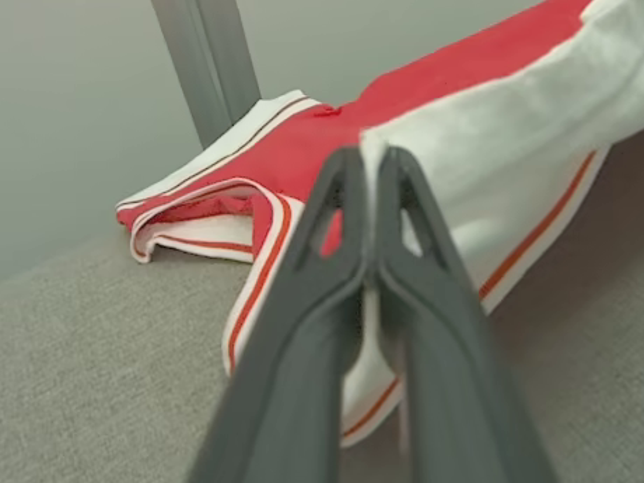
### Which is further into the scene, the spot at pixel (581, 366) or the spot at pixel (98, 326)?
spot at pixel (98, 326)

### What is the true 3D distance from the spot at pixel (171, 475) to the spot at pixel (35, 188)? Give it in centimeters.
47.2

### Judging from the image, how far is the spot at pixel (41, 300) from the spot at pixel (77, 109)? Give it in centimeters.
32.3

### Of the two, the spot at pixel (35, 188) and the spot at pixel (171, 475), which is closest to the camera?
spot at pixel (171, 475)

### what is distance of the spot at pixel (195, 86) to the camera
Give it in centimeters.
67.7

